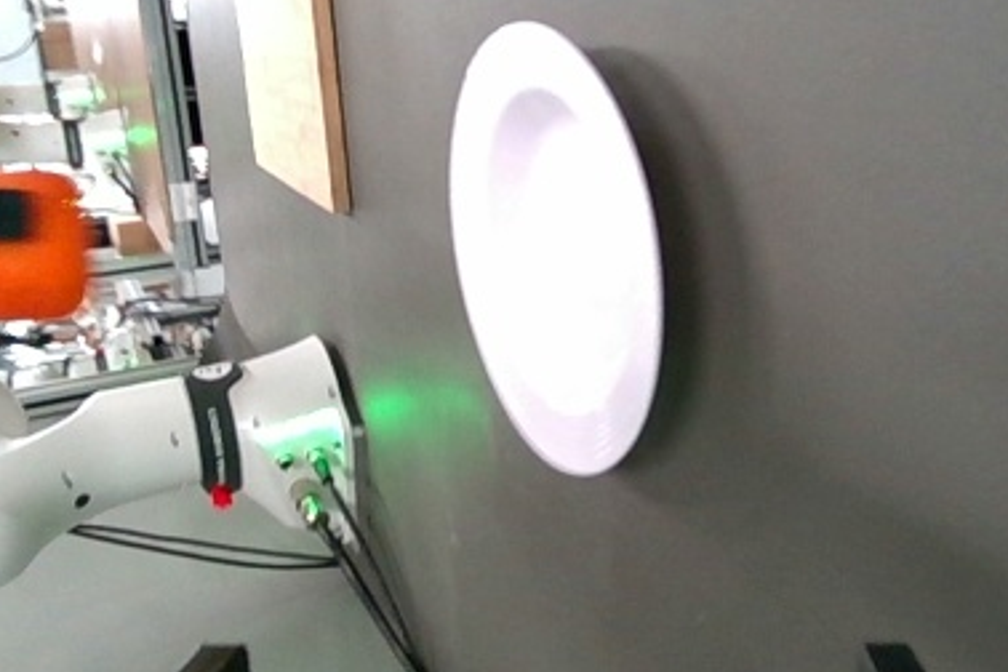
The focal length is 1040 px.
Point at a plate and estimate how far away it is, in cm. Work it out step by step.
Position in the image: (556, 244)
Opposite edges: (519, 25), (594, 472)
Span in the image = √((594 − 519)² + (472 − 25)²) = 453 px
Actual span ≈ 21.2 cm
Distance from the camera = focal length × actual span / span in the image = 1040 × 21.2 / 453 = 48.7 cm
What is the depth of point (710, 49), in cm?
41.0
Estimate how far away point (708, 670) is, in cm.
49.2
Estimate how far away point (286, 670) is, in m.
0.966
